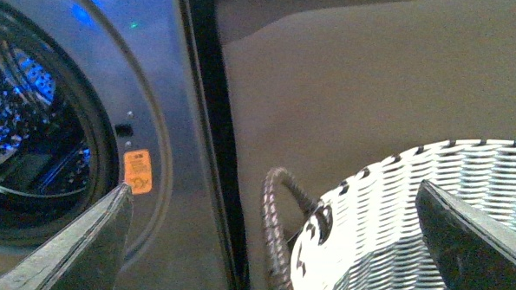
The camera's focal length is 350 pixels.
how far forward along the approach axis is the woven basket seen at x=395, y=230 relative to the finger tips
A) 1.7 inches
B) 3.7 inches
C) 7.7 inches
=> C
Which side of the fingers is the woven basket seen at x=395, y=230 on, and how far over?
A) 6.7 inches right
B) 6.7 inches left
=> A
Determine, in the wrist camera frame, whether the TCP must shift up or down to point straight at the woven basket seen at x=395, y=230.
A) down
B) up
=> A
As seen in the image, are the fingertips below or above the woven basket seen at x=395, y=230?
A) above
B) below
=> A
